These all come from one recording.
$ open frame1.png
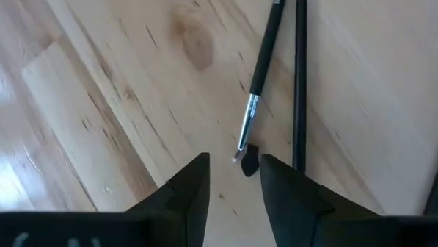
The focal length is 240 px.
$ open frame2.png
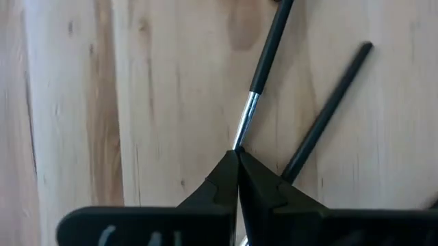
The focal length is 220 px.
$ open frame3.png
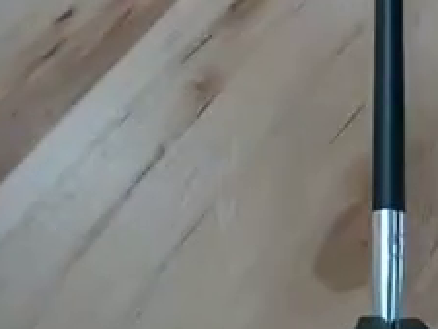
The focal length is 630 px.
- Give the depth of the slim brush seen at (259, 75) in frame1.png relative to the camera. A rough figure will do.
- That's 12 cm.
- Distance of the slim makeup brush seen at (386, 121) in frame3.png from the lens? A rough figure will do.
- Looks like 12 cm.
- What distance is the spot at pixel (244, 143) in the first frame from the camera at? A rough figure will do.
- It's roughly 13 cm from the lens.
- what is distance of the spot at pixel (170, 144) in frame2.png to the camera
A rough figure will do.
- I'd say 10 cm.
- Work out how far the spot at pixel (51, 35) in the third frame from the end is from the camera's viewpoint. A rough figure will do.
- Roughly 15 cm from the viewpoint.
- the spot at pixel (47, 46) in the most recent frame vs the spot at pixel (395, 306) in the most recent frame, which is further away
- The spot at pixel (47, 46) in the most recent frame is further.
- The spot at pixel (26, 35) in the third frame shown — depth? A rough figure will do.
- Maybe 12 cm.
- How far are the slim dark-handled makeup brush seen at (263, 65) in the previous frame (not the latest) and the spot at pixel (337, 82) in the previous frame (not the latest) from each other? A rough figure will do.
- About 3 cm.
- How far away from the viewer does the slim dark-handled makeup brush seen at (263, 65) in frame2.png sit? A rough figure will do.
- Depth: 9 cm.
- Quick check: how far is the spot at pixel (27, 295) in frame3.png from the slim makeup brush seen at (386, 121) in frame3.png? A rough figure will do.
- Roughly 7 cm in a straight line.
